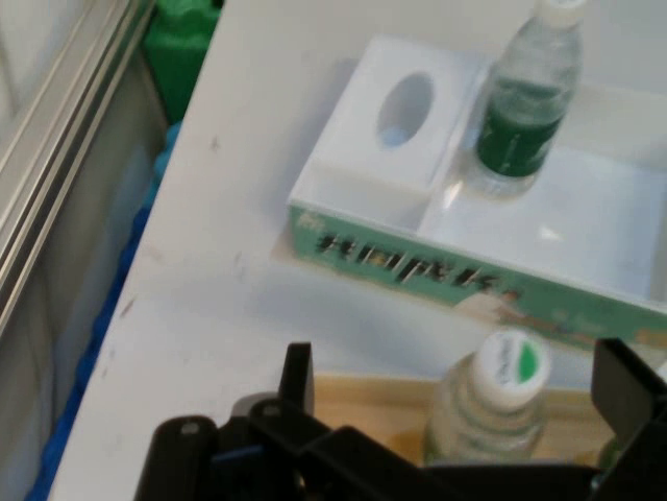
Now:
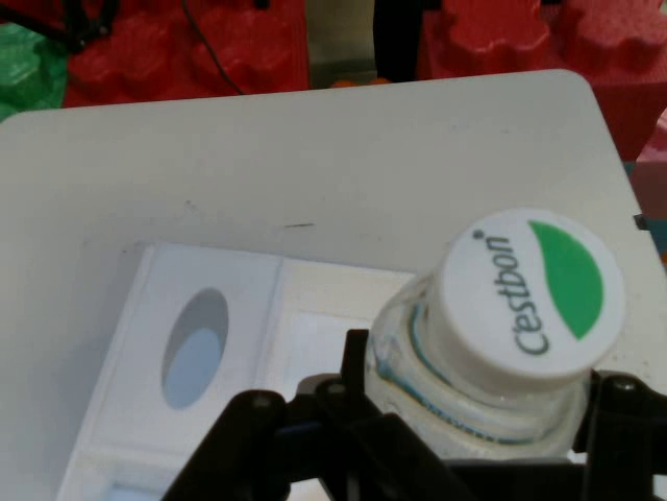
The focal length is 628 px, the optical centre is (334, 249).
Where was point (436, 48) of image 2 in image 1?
out of view
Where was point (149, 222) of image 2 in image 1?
[357, 47]
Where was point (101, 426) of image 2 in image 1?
[331, 147]
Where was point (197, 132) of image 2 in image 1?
out of view
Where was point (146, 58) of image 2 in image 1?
out of view
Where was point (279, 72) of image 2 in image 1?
out of view
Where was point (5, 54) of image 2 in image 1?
out of view
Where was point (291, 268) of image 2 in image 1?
[490, 67]
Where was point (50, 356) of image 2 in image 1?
[272, 128]
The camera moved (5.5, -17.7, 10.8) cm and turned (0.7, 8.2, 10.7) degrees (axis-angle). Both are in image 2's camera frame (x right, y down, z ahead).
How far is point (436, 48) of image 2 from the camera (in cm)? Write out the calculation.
In image 1: out of view, so can't triangulate
Depth by eye: about 79.5 cm
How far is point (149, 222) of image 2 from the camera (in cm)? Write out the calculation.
In image 1: (357, 47)
Lens distortion: small
Corrected for the turn = (357, 47) rotated by (-0.7, -8.2, -10.7) degrees = (230, 61)
Parallax in y = 61 - 222 = -161 px
Pixels from centre = 61 - 249 = -188 px
Depth = (focal length * move down - pixels from centre * move ahead) / parallax = (628 * (-17.7) - (-188) * 10.8) / (-161) = (-11115.6 - (-2030.4)) / (-161) = -9085.2 / (-161) = 56.4 cm
